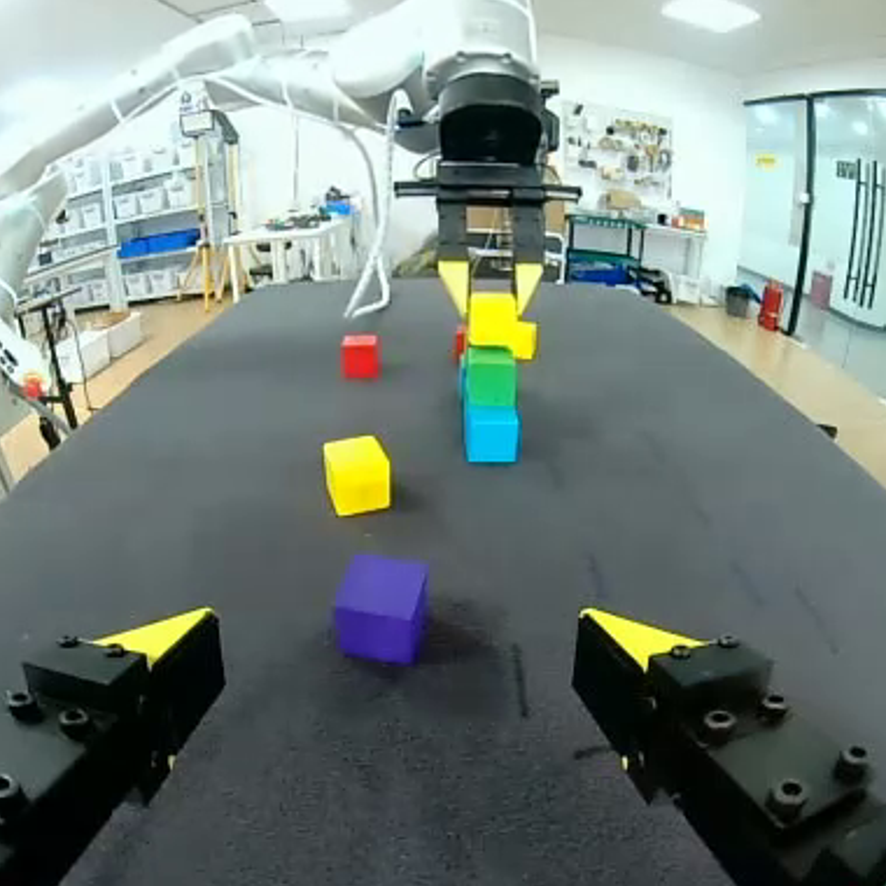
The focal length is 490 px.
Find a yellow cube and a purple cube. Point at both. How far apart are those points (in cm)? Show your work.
Yellow cube: at (357, 467), depth ≈ 25.4 cm
Purple cube: at (383, 591), depth ≈ 17.5 cm
Gap in the image plane ≈ 4.5 cm
Depth gap = 25.4 - 17.5 = 7.9 cm
Distance = √(gap in the image plane² + depth gap²) = √(4.5² + 7.9²) = 9.1 cm
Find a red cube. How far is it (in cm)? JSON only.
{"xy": [362, 346], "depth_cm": 42.7}
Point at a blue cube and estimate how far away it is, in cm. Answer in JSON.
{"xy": [490, 427], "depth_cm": 29.9}
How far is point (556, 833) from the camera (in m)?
0.114
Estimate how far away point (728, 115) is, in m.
3.386
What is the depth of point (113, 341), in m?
2.798
